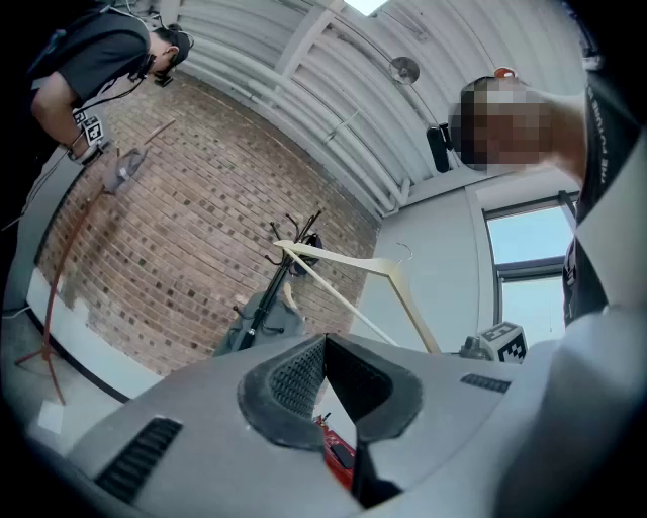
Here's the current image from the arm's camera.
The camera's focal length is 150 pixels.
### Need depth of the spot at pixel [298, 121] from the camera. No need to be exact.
1.1 meters

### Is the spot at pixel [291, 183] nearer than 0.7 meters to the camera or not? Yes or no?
no

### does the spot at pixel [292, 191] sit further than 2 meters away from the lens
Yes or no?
no

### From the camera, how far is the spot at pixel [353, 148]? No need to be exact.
1.3 meters

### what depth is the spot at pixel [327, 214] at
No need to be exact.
1.4 meters

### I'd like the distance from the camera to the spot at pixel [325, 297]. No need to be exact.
1.3 meters

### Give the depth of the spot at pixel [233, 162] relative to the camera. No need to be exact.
1.0 meters

